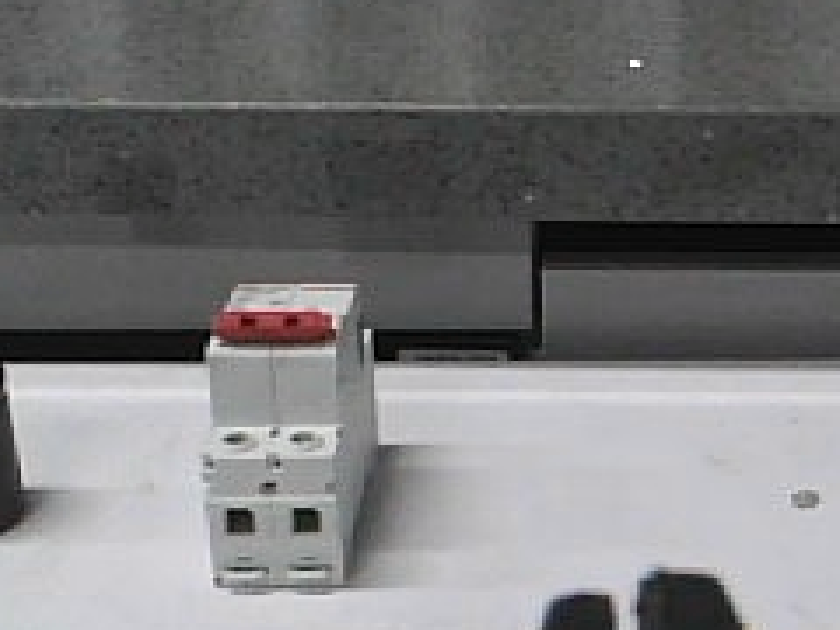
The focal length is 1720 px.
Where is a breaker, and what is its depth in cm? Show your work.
Position in the image: (292, 348)
Edge pixels: (288, 285), (288, 586)
Size in pixels = 586 - 285 = 301 px
True size ≈ 8.2 cm
Distance = focal length · true size / size in pixels = 1720 · 8.2 / 301 = 46.9 cm
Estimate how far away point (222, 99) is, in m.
0.55
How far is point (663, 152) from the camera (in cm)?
55.0
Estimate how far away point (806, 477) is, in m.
0.53
